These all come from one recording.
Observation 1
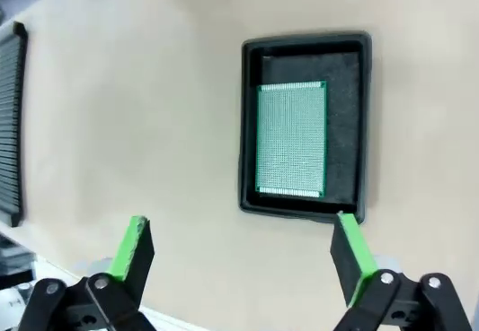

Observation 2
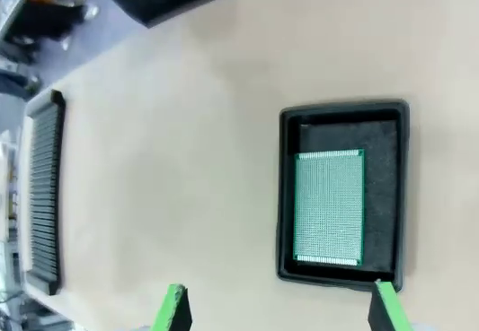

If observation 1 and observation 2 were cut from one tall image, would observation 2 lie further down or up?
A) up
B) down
A
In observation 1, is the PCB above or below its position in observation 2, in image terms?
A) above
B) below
A
